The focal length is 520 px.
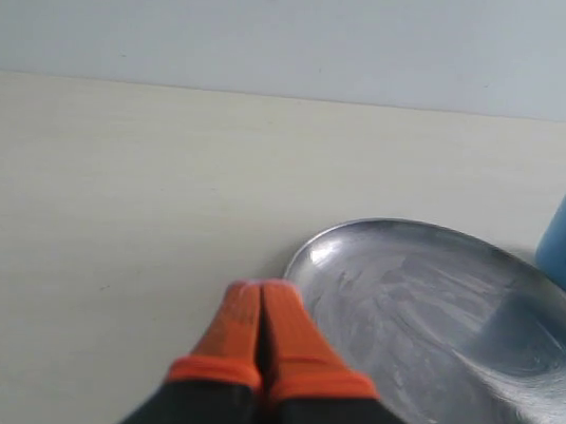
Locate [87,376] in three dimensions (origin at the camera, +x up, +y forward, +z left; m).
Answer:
(-0.098, 0.315, 0.118)

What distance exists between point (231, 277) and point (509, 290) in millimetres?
228

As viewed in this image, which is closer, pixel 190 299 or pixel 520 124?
pixel 190 299

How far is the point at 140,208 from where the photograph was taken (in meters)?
0.445

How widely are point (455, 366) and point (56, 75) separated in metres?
0.537

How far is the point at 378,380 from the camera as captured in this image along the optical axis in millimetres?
346

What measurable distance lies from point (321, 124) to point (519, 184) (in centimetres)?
23.4

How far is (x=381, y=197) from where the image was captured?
527 mm

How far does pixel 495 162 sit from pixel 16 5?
58.0 cm

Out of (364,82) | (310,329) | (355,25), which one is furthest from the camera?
(364,82)

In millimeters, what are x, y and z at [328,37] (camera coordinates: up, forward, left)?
(219, 646, -58)

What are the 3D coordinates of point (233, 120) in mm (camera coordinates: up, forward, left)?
(108, 607, 58)

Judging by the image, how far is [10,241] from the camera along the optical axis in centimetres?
38.8

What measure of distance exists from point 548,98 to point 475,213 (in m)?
0.340

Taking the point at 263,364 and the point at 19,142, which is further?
the point at 19,142

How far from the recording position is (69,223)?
0.414m

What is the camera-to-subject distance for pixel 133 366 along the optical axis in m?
0.325

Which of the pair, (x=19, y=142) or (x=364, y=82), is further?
(x=364, y=82)

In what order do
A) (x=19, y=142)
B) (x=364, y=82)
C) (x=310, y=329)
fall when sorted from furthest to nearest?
(x=364, y=82), (x=19, y=142), (x=310, y=329)

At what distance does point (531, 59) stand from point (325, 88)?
11.15 inches

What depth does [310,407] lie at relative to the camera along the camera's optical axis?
0.073 meters

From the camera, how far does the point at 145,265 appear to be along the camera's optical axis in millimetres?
393

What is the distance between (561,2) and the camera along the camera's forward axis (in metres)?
0.670
